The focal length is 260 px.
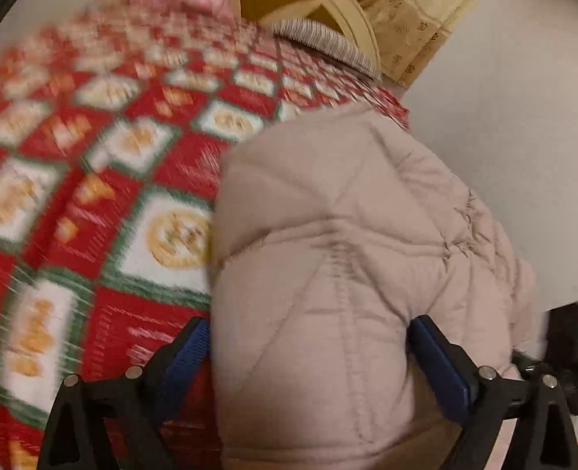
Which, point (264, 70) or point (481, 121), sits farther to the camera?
point (481, 121)

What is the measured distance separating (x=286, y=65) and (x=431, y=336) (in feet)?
1.772

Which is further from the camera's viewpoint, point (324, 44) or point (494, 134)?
point (494, 134)

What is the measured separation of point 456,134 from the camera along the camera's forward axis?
1.519m

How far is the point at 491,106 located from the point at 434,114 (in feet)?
1.553

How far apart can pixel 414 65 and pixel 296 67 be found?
4.529 feet

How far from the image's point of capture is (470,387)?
58mm

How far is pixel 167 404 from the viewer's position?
0.216 feet

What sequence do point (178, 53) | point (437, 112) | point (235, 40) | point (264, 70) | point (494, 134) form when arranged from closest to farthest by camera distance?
point (178, 53) < point (264, 70) < point (235, 40) < point (494, 134) < point (437, 112)

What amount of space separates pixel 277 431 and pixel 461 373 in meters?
0.069

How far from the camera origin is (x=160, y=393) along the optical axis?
0.064 meters

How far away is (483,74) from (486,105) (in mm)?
283

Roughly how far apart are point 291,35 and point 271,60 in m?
0.755

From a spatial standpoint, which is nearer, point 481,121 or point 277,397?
point 277,397

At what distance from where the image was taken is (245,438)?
7.3 cm

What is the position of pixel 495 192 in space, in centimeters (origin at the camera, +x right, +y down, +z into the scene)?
(128.9, -29.1, 121.5)

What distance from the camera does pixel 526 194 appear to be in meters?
1.004

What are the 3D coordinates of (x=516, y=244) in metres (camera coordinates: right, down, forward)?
(1.302, 0.035, 1.047)

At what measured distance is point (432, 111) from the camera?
1.554 metres

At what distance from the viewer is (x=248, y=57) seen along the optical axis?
0.381 metres

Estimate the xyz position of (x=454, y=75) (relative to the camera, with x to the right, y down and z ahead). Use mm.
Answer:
(1151, -1179, 1290)

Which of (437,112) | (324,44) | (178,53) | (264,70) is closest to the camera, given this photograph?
(178,53)

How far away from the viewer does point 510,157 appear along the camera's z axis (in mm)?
1107
